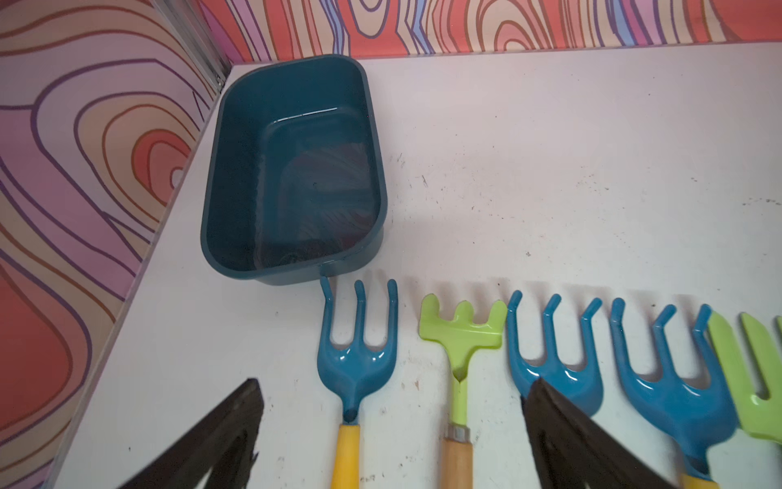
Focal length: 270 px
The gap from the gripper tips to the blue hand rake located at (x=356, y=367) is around 0.158 metres.
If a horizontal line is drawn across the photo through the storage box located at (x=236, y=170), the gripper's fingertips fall below it.
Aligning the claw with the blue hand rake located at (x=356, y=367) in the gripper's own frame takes 0.031 metres left and 0.114 metres down.
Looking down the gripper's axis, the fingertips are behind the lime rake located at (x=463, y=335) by 0.120 metres.
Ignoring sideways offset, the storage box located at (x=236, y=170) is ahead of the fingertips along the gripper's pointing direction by 0.243 metres.
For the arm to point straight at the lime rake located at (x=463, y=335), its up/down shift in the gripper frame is 0.092 metres down.
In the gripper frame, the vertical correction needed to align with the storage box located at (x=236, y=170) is 0.017 metres up.
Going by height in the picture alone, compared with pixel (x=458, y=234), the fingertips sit lower.
